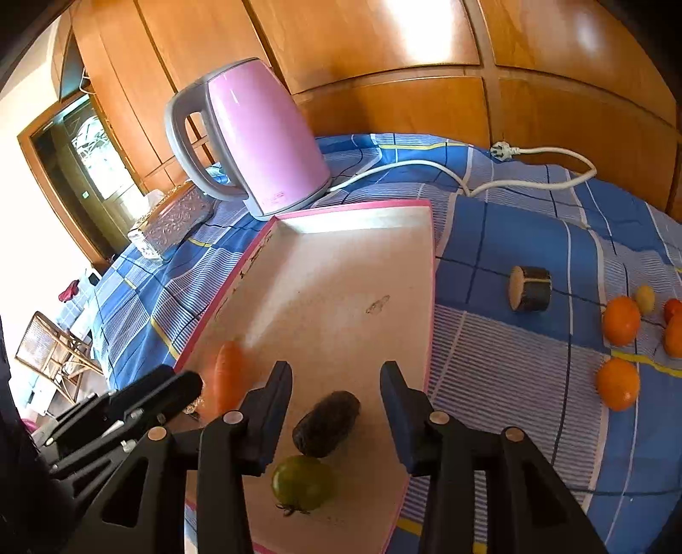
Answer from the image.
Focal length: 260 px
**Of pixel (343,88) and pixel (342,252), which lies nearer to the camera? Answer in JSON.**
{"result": "pixel (342,252)"}

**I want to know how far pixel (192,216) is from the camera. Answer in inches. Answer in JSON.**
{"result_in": 18.6}

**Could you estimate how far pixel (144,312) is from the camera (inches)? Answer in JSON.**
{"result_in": 13.5}

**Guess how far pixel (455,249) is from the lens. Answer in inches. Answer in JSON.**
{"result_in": 8.9}

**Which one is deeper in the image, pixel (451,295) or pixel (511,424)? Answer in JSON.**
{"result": "pixel (451,295)"}

